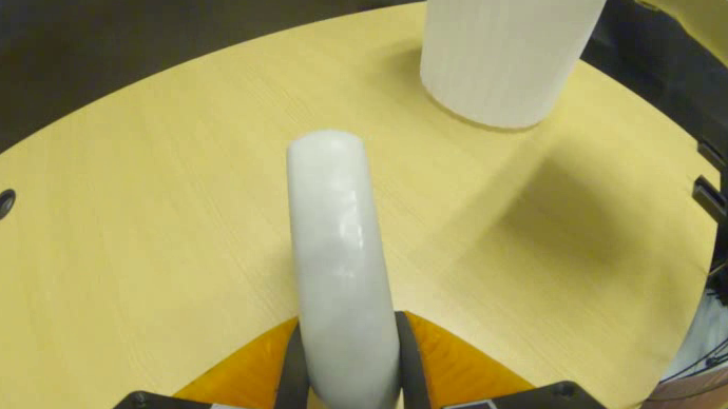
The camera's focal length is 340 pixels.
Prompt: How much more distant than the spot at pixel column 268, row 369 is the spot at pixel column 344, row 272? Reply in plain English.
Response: About 2.1 cm further away.

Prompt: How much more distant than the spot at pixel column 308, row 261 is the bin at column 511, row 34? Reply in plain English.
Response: About 11.2 cm further away.

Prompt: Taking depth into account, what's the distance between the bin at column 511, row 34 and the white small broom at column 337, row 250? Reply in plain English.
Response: Looks like 26.0 cm.

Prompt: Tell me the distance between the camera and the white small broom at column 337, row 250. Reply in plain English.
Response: It's 12.7 cm away.

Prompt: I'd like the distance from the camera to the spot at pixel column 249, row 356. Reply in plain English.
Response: About 11.0 cm from the camera.

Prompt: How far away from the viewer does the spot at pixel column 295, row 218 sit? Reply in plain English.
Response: It's roughly 13.5 cm from the lens.

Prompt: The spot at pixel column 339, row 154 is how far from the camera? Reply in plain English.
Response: I'd estimate 14.3 cm.

